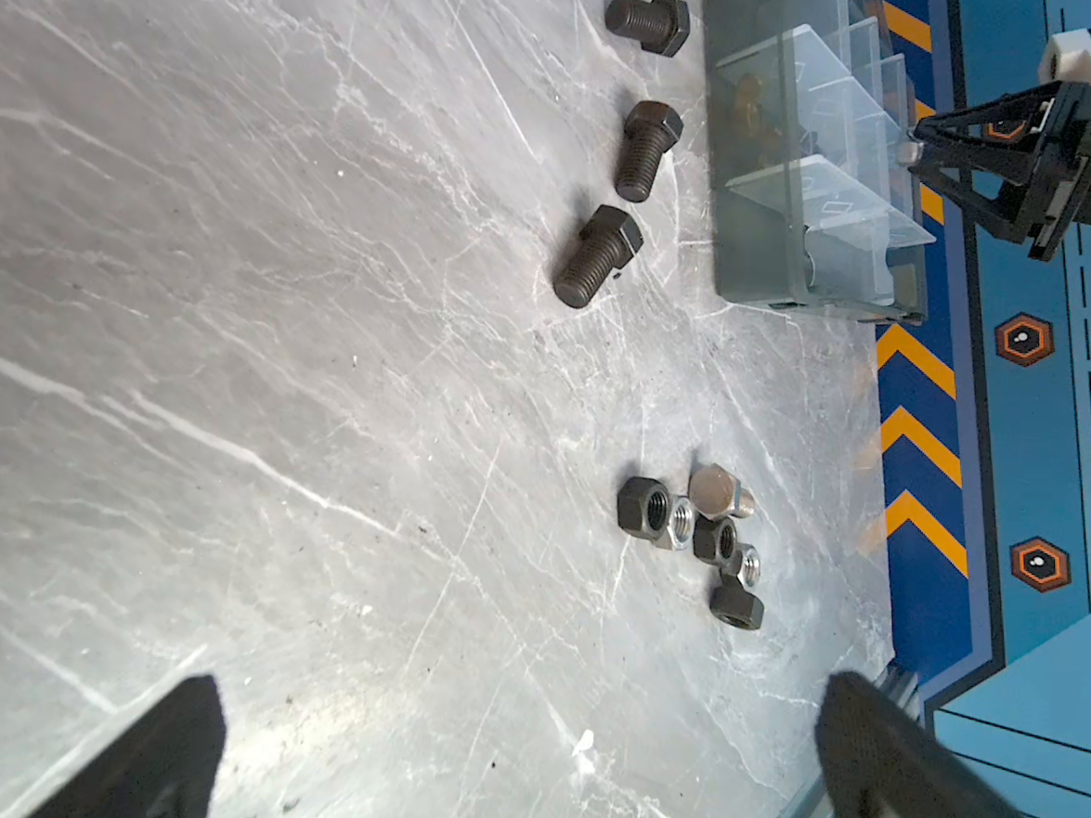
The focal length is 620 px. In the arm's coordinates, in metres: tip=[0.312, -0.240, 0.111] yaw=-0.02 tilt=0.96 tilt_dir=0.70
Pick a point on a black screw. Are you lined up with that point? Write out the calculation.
Black screw: pixel (654, 23)
Where the gripper would land if lowered vertically: (237, 597)
Offset right in the image ≈ 0.176 m
Offset up in the image ≈ 0.217 m
Image right, in the arm's axes = (cos(yaw), sin(yaw)) = (cos(-0.02), sin(-0.02)) = (1.000, -0.020)
Image up, in the arm's axes = (-sin(yaw), cos(yaw)) = (0.020, 1.000)
Move = offset right * image right + offset up * image up = 0.176 * (1.000, -0.020) + 0.217 * (0.020, 1.000) = (0.180, 0.213) m
Target = tip + move = (0.312, -0.240) + (0.180, 0.213) = (0.492, -0.027) m
Length of the move = sqrt(0.180^2 + 0.213^2) = 0.279 m
Lined up (within 0.02 m)? 0.279 >= 0.02, so no
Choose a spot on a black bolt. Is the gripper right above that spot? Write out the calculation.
Black bolt: pixel (611, 236)
Where the gripper would land if lowered vertically: (237, 597)
Offset right in the image ≈ 0.137 m
Offset up in the image ≈ 0.113 m
Image right, in the arm's axes = (cos(yaw), sin(yaw)) = (cos(-0.02), sin(-0.02)) = (1.000, -0.020)
Image up, in the arm's axes = (-sin(yaw), cos(yaw)) = (0.020, 1.000)
Move = offset right * image right + offset up * image up = 0.137 * (1.000, -0.020) + 0.113 * (0.020, 1.000) = (0.139, 0.110) m
Target = tip + move = (0.312, -0.240) + (0.139, 0.110) = (0.451, -0.130) m
Length of the move = sqrt(0.139^2 + 0.110^2) = 0.177 m
Lined up (within 0.02 m)? 0.177 >= 0.02, so no
